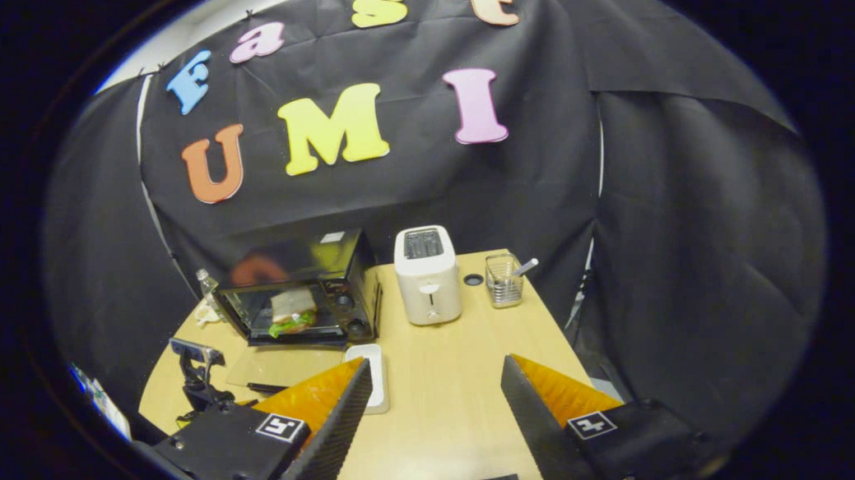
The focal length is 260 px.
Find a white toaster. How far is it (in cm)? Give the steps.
Location: (425, 254)
Edges: (398, 280), (457, 270)
Size in pixels = sqrt((457 - 398)**2 + (280 - 270)**2) = 60 px
True size ~ 12.4 cm
Depth = focal length * true size / size in pixels = 260 * 12.4 / 60 = 53.7 cm
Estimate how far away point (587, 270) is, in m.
1.013
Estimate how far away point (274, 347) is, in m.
0.542
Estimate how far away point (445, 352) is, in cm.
51.4
